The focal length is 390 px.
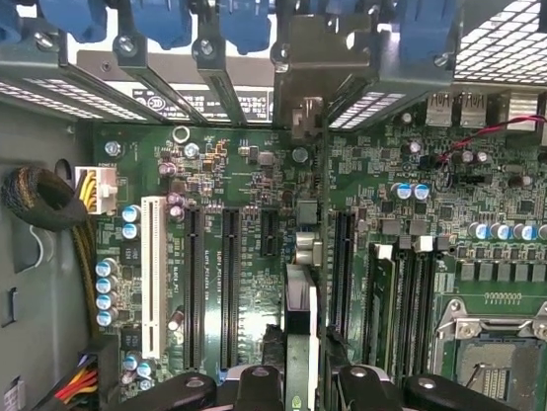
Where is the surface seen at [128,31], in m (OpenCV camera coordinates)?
(-0.036, -0.043, 0.099)

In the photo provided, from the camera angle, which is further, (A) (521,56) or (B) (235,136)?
(B) (235,136)

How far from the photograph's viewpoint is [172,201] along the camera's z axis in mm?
206

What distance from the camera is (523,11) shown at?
103 mm

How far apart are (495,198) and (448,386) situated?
0.15m

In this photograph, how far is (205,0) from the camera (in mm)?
93

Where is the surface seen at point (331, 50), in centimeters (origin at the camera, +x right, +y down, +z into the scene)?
(1.5, -4.0, 10.2)

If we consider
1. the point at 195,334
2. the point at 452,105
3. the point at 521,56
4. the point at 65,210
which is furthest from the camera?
the point at 195,334

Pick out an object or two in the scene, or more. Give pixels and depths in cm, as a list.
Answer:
- motherboard (403,207): 21.4 cm

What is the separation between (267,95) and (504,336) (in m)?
0.19

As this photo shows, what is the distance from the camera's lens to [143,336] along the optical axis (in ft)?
0.67

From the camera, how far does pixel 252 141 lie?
0.693 feet

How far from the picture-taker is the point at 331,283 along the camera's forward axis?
21.3cm

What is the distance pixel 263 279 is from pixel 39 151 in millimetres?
124

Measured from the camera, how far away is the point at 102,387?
0.20 m

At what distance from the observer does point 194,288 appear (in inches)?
8.44

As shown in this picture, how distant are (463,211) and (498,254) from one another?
0.105 ft

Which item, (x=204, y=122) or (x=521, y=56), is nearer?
(x=521, y=56)
